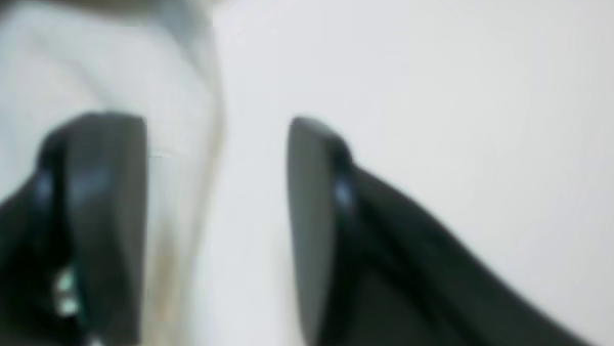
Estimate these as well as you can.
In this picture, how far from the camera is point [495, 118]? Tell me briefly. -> The scene depth at point [495, 118] is 19.8 centimetres.
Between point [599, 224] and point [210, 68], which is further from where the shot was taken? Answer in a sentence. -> Between point [599, 224] and point [210, 68], the one that lies farther from the camera is point [599, 224].
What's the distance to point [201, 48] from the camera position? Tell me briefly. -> Along the camera's viewing axis, point [201, 48] is 17.0 centimetres out.
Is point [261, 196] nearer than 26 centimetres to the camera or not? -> yes
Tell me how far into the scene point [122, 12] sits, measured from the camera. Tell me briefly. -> Measured from the camera, point [122, 12] is 16.7 centimetres away.
